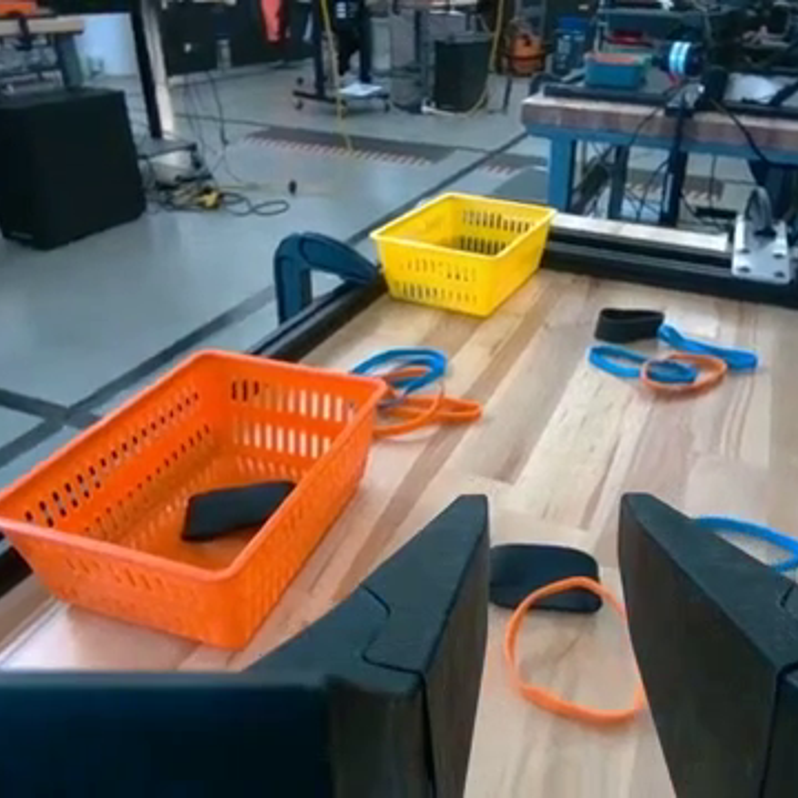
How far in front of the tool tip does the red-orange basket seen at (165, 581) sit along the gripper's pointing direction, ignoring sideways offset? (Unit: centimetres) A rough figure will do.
13 cm.
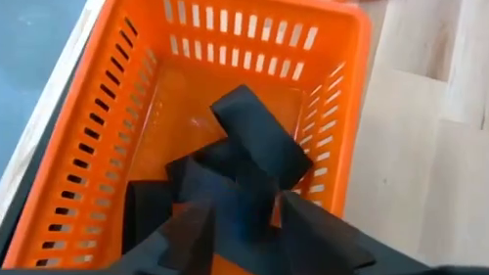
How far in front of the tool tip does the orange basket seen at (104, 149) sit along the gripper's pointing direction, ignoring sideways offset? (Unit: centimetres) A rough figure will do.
4 cm.
